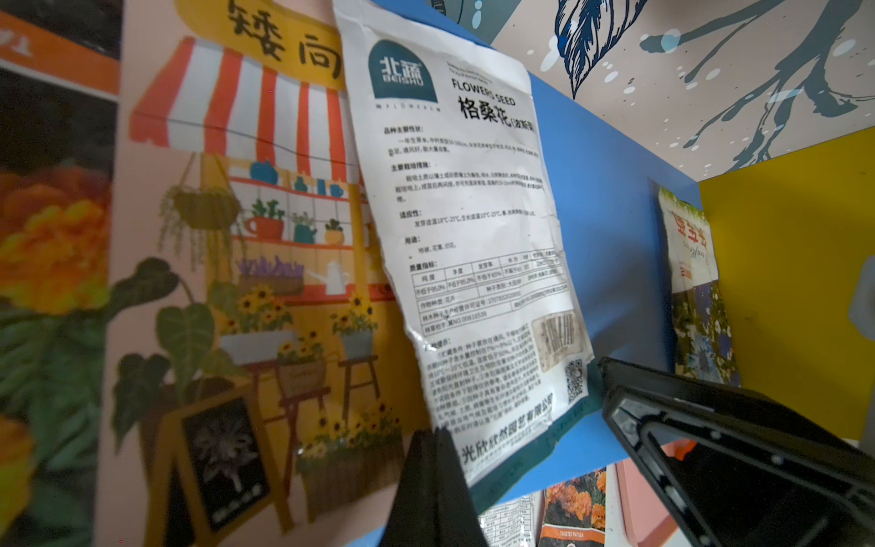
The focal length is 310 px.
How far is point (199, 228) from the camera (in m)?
0.08
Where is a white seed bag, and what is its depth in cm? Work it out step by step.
Pixel: (445, 122)
Endpoints: (422, 24), (519, 447)
Size in pixels = √((519 − 422)² + (447 − 24)²) = 434 px
Physical size ≈ 16.2 cm
Depth = focal length × physical size ÷ size in pixels = 310 × 16.2 ÷ 434 = 11.6 cm
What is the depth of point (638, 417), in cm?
12.1
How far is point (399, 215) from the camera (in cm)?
10.5
